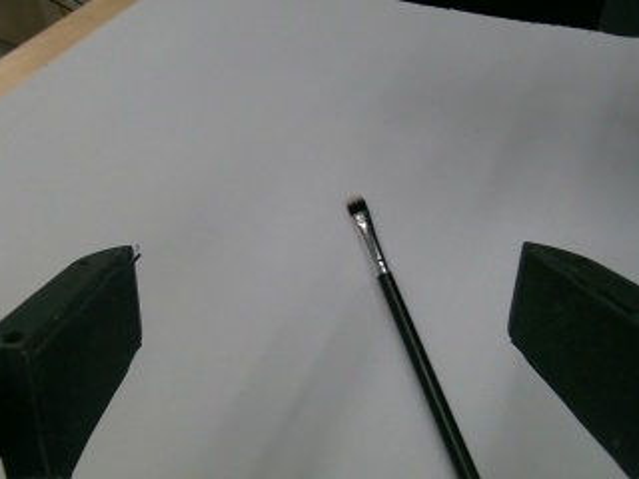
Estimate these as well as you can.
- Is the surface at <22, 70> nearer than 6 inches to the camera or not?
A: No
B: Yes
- A
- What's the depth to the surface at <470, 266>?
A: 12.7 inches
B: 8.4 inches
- B
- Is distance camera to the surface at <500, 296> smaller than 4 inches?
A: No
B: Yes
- A
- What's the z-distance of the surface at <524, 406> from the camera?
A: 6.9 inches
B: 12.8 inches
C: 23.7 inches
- A
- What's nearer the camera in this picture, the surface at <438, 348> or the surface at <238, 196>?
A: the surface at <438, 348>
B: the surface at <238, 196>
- A
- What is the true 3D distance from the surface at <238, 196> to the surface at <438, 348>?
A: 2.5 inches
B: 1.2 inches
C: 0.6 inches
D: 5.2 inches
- D
